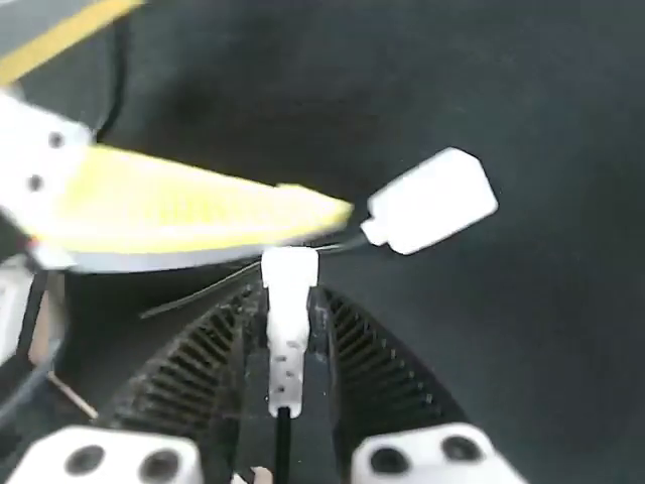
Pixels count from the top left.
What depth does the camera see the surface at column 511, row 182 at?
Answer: It's roughly 8.8 in from the lens.
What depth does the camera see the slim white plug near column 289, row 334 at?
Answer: It's roughly 5.0 in from the lens.
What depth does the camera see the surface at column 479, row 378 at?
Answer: It's roughly 10.3 in from the lens.
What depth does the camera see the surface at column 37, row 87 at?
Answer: It's roughly 8.2 in from the lens.
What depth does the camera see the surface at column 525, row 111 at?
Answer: It's roughly 8.4 in from the lens.
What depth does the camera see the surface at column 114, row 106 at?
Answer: It's roughly 8.3 in from the lens.
